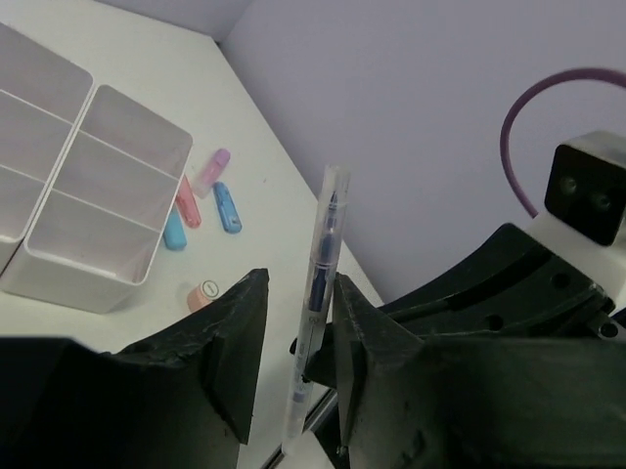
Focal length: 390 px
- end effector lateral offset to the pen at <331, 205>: Right by 1 cm
